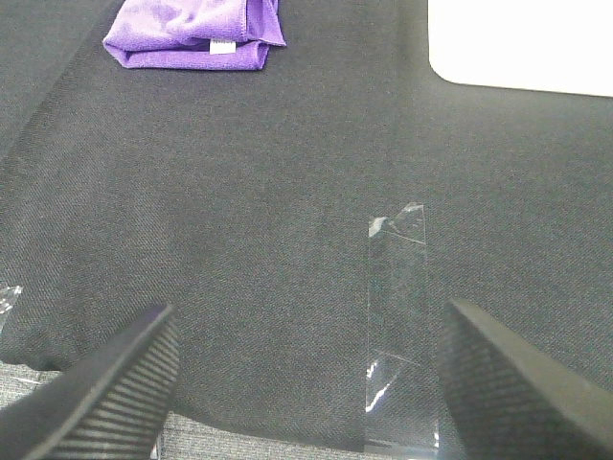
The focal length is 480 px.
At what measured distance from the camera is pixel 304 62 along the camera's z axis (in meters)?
0.487

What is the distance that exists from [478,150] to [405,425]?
24.2 centimetres

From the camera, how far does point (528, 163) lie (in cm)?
41.7

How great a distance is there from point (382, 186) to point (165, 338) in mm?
312

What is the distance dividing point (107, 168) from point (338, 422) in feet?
0.905

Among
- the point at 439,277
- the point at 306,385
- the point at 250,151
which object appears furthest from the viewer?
the point at 250,151

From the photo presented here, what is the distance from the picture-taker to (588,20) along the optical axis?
525 mm

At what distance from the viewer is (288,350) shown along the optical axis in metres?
0.325

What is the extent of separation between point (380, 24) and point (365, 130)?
15.7 cm

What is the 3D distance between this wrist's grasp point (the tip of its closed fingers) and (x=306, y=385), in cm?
20.9

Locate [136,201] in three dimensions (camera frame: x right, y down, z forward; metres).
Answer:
(-0.138, -0.009, 0.391)

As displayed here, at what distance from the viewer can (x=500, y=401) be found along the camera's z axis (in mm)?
90

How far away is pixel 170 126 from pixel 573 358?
368mm

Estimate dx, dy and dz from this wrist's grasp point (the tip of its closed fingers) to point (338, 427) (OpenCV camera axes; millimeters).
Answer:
(20, 102, 179)

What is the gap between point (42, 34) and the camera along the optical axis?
50.7 cm

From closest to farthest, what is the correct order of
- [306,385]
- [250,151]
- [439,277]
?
1. [306,385]
2. [439,277]
3. [250,151]

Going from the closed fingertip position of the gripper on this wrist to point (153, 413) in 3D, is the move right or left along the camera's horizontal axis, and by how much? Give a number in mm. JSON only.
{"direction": "left", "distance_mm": 33}

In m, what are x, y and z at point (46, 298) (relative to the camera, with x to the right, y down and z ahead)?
(-0.185, 0.061, 0.344)

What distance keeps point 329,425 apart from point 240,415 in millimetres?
56

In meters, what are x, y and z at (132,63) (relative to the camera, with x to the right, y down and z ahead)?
(-0.173, -0.149, 0.480)

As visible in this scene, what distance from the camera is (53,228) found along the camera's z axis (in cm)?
37.7

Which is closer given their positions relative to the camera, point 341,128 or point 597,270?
point 597,270

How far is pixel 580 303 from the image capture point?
0.346 meters

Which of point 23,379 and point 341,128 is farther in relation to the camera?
point 341,128

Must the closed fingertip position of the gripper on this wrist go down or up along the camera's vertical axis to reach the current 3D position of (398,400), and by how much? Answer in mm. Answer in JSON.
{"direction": "down", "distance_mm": 88}

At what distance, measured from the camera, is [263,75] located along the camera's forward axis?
0.477 metres

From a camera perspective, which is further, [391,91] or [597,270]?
[391,91]
